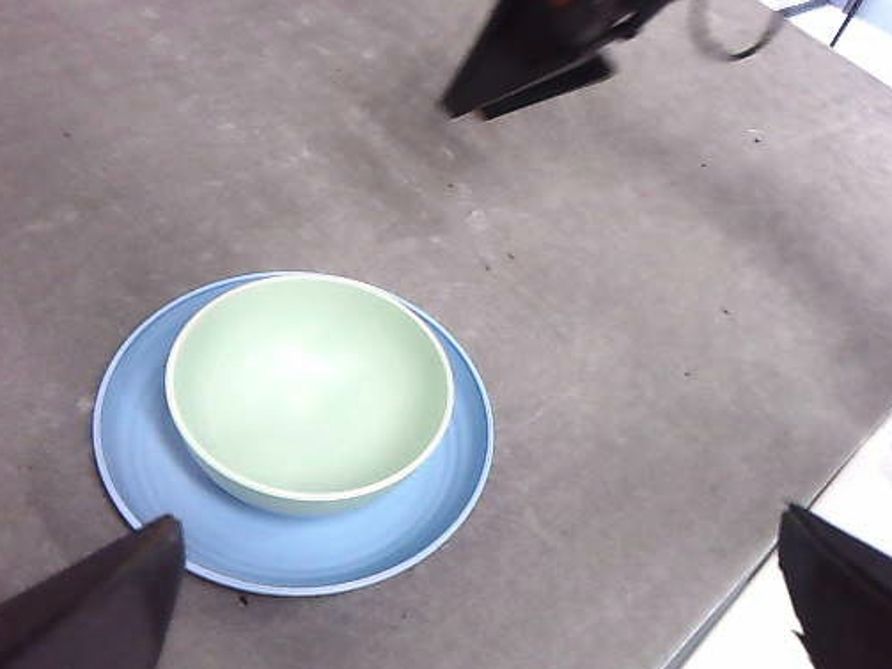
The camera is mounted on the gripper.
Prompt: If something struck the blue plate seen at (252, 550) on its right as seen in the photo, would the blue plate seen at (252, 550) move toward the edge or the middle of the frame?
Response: the edge

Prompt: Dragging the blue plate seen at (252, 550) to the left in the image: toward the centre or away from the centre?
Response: away from the centre

